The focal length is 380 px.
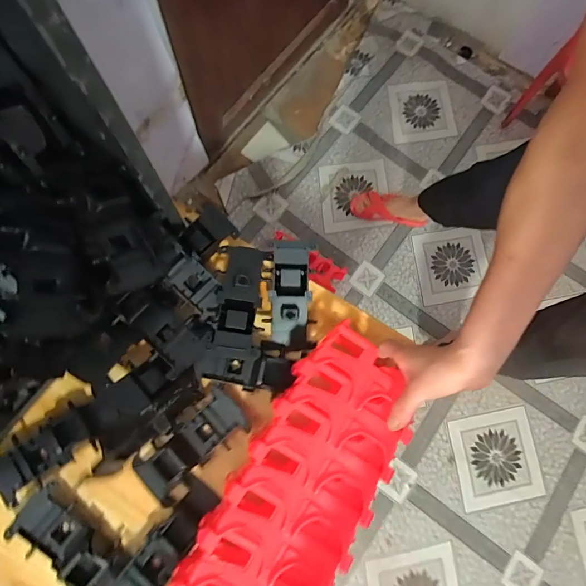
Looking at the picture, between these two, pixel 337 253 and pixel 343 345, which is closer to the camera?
pixel 343 345

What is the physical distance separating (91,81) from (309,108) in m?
1.076

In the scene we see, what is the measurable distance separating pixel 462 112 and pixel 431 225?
0.458 metres

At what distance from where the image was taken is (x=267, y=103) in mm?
1219

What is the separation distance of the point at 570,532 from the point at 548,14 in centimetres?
149.5

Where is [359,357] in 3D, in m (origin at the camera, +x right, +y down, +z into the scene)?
(0.078, 0.077, 0.451)

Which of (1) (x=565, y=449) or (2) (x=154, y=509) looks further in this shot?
(1) (x=565, y=449)

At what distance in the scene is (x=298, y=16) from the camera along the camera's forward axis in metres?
1.300

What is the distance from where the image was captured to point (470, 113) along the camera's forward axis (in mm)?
1287

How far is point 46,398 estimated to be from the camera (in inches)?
19.66

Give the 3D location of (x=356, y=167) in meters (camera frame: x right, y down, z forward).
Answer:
(0.199, -0.393, 1.199)

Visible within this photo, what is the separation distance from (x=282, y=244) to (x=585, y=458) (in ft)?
3.447

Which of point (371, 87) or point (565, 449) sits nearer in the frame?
point (565, 449)

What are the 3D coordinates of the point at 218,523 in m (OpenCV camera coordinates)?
(-0.077, 0.238, 0.395)

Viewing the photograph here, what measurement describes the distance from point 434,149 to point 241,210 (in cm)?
67.7

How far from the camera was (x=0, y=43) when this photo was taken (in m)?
0.319

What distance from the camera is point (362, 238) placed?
45.21 inches

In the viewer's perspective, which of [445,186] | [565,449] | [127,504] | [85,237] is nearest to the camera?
[85,237]

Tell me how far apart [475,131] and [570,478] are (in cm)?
106.4

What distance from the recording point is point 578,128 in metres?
0.284

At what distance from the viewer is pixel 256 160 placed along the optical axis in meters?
1.193

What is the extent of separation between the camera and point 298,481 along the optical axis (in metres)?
0.413

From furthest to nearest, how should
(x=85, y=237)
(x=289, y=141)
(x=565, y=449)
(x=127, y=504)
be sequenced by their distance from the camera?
(x=289, y=141)
(x=565, y=449)
(x=127, y=504)
(x=85, y=237)
